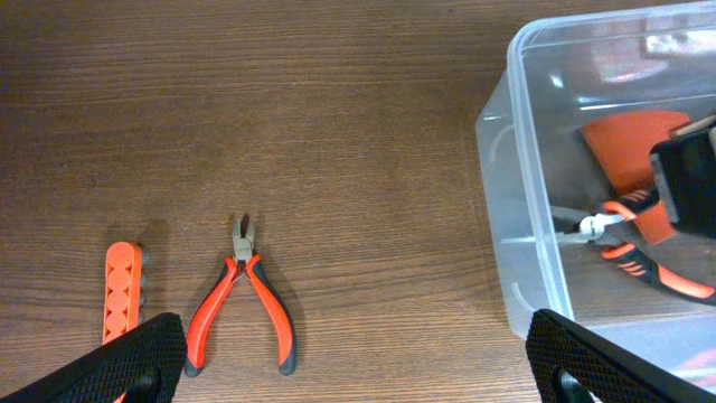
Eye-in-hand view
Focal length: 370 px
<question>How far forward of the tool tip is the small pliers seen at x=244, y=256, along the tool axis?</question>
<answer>5.6 inches</answer>
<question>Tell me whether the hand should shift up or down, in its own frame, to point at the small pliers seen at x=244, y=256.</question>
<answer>Down</answer>
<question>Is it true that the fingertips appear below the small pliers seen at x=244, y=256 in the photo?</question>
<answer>Yes</answer>
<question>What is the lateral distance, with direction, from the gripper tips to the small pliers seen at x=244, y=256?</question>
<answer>Left: 3.2 inches</answer>
